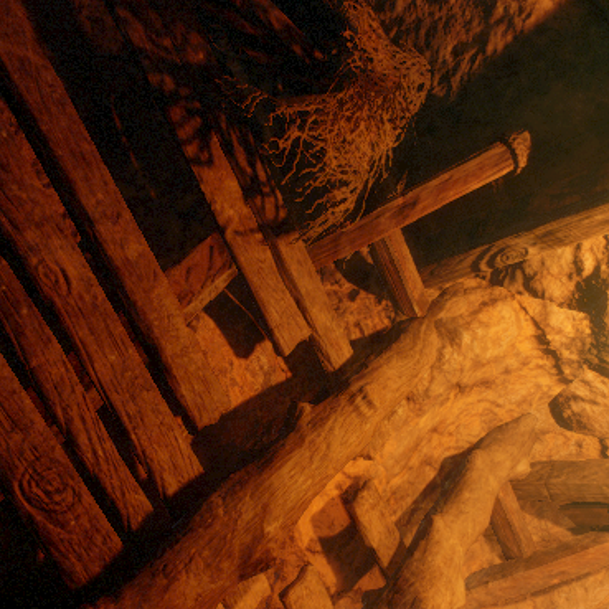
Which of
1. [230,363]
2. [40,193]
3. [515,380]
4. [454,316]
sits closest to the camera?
[40,193]

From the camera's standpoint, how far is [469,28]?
3448 millimetres

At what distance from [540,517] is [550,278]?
1.73 m

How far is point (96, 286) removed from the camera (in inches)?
82.0

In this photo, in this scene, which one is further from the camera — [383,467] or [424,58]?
[424,58]

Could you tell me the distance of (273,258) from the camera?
295 centimetres

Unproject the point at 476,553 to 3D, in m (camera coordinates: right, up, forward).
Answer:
(1.25, -1.84, 3.84)

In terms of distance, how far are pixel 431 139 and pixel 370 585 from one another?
2.90 meters

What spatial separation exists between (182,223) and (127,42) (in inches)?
36.3

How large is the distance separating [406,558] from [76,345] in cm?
223

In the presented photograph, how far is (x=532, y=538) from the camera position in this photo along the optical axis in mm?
3859

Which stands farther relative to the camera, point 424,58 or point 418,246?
point 418,246

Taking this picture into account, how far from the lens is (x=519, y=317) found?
368 centimetres

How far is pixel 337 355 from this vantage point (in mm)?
3083

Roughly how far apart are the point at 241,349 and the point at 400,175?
1.59 m

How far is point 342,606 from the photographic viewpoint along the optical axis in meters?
3.17

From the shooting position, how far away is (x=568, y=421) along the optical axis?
3987mm

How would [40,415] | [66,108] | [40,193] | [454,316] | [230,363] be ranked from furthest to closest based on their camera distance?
[454,316]
[230,363]
[66,108]
[40,193]
[40,415]

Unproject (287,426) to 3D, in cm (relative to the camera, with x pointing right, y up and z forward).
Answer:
(-8, -59, 247)

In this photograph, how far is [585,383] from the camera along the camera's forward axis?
385cm

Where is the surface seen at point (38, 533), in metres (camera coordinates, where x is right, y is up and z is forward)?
(-0.94, -0.81, 1.65)

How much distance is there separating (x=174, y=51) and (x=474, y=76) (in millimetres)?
1761
